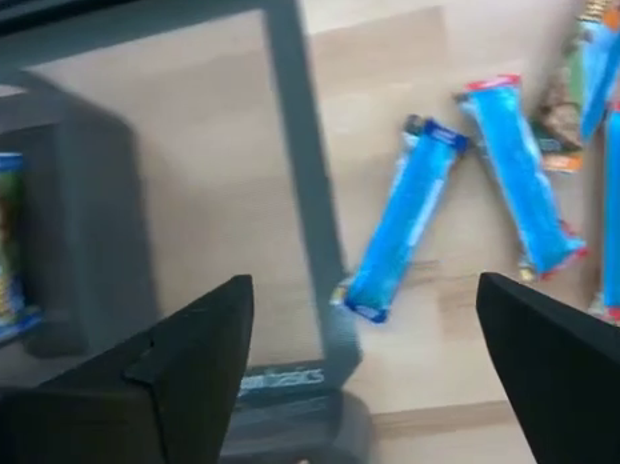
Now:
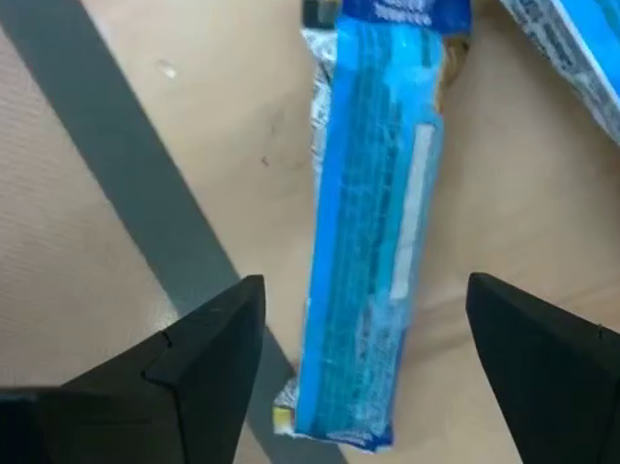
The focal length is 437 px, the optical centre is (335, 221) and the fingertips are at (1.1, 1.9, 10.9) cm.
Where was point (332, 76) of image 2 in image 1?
[411, 152]
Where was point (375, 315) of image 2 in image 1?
[400, 249]
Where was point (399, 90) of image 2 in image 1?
[434, 164]
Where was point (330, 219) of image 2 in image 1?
[395, 202]
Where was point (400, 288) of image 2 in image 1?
[413, 241]
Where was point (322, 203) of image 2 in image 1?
[394, 195]
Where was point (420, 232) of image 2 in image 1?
[427, 220]
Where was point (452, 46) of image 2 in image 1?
[458, 155]
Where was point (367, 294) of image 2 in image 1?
[399, 239]
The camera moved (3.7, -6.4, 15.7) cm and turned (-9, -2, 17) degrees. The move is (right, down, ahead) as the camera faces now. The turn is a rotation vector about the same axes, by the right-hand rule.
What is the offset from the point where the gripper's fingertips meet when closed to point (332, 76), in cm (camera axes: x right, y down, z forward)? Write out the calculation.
Match in image 1: (411, 152)
Lens distortion: small
Corrected for the turn = (411, 152) rotated by (9, 2, -17) degrees = (395, 57)
Shift in x = 395 - 332 = 63 px
Pixels from centre = 395 - 335 = 60 px
Depth = (focal length · move right - pixels from centre · move ahead) / shift = (437 · 3.7 - 60 · 15.7) / 63 = (1616.9 - 942) / 63 = 674.9 / 63 = 10.7 cm
Right of the camera = (x - centre x) · depth / focal length = (332 - 335) · 10.7 / 437 = -0.1 cm
Down from the camera = (y - centre y) · depth / focal length = (76 - 221) · 10.7 / 437 = -3.6 cm
From the fingertips = (right, down, depth) - fingertips = (-0.1, -3.6, 10.7) - (1.1, 1.9, 10.9) = (-1.2, -5.5, -0.2) cm
Between the fingers? no
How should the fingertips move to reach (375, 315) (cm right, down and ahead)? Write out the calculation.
Match in image 1: (400, 249)
Lens distortion: small
Corrected for the turn = (400, 249) rotated by (9, 2, -17) degrees = (411, 158)
Shift in y = 158 - 315 = -157 px
Pixels from centre = 158 - 221 = -63 px
Depth = (focal length · move down - pixels from centre · move ahead) / shift = (437 · (-6.4) - (-63) · 15.7) / (-157) = (-2796.8 - (-989.1)) / (-157) = -1807.7 / (-157) = 11.5 cm
Right of the camera = (x - centre x) · depth / focal length = (375 - 335) · 11.5 / 437 = 1.1 cm
Down from the camera = (y - centre y) · depth / focal length = (315 - 221) · 11.5 / 437 = 2.5 cm
From the fingertips = (right, down, depth) - fingertips = (1.1, 2.5, 11.5) - (1.1, 1.9, 10.9) = (0.0, 0.6, 0.6) cm
Between the fingers? yes
